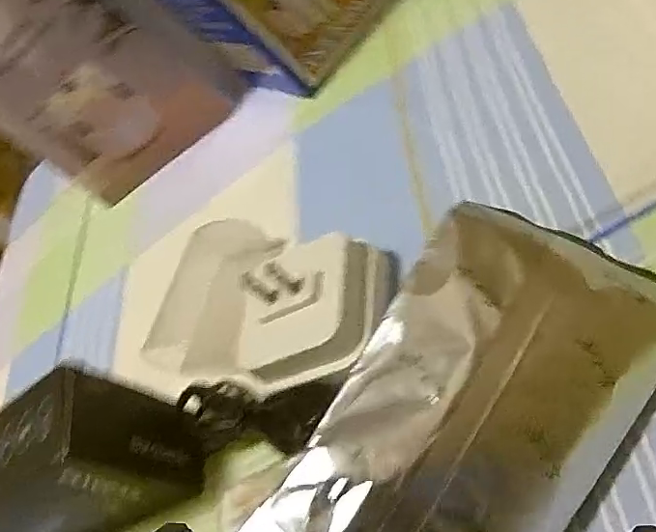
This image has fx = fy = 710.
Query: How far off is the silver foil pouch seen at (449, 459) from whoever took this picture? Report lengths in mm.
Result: 186 millimeters
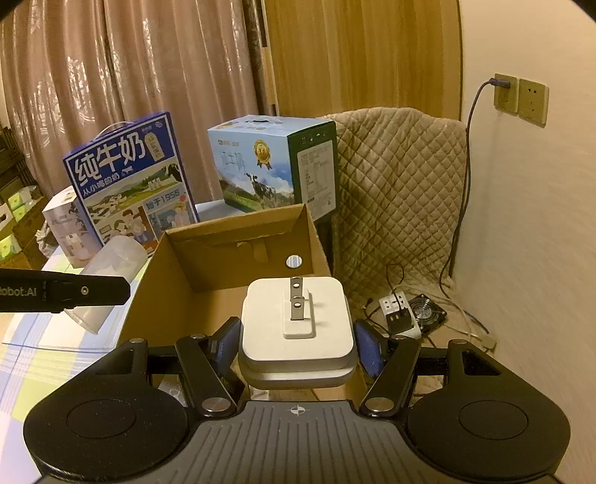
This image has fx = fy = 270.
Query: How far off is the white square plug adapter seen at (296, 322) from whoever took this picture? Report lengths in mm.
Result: 121 millimeters
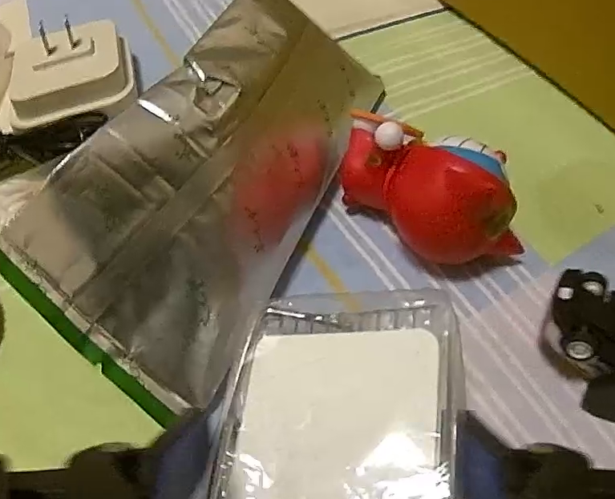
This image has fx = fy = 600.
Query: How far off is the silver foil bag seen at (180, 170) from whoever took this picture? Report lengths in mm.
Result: 177 millimeters
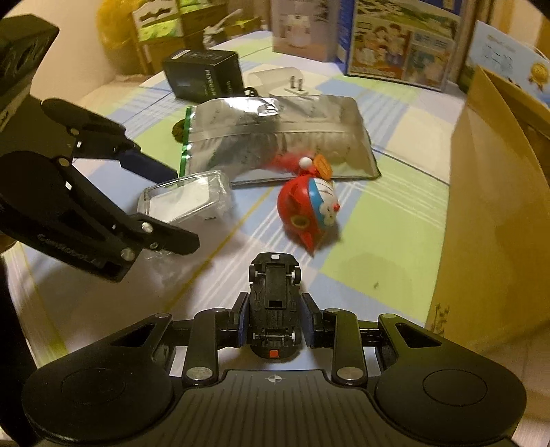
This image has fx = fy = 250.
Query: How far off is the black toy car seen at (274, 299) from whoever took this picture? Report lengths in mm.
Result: 134 millimeters
